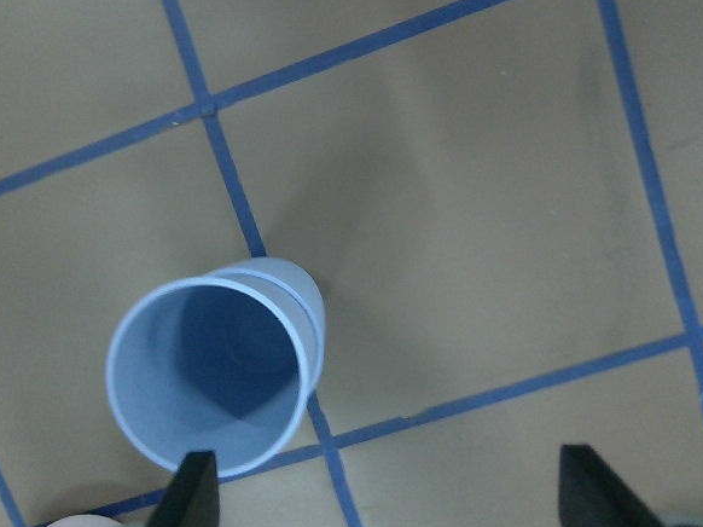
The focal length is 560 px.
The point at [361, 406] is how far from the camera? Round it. 38 cm
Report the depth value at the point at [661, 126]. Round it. 33 cm
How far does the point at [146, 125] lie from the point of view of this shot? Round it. 35 cm
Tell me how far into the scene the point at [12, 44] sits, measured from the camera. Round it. 35 cm
